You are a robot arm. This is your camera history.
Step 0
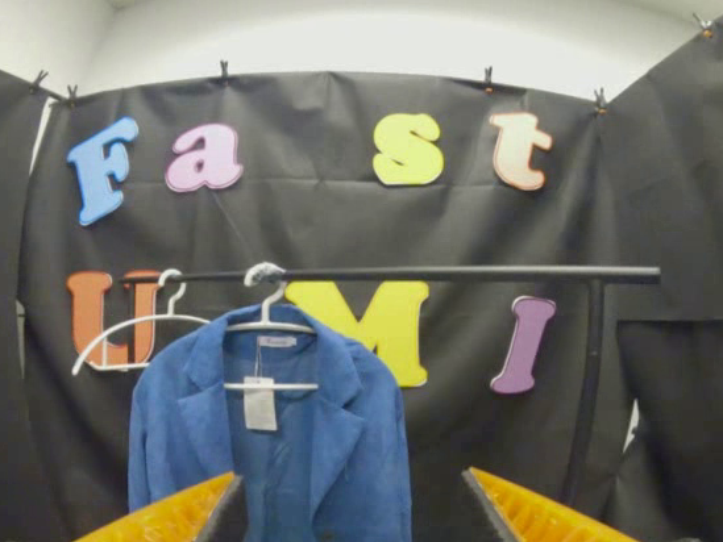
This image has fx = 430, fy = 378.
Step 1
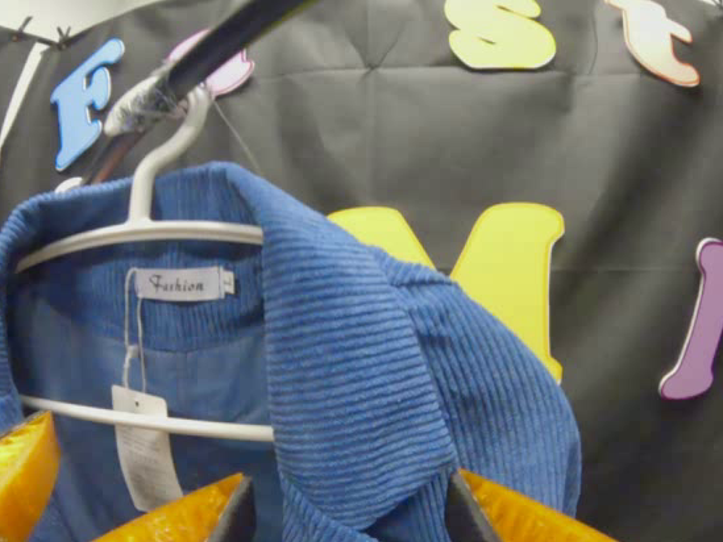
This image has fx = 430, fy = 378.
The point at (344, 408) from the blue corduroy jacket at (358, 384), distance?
~10 mm.
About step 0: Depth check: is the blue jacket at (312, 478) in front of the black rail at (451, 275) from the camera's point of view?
No.
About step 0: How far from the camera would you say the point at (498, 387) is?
~1077 mm.
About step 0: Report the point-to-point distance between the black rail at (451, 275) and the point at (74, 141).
~1322 mm.
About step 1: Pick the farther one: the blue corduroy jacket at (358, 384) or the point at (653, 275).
The point at (653, 275).
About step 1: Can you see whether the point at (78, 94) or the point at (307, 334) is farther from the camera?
The point at (78, 94).
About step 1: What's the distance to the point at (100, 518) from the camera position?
~177 mm.
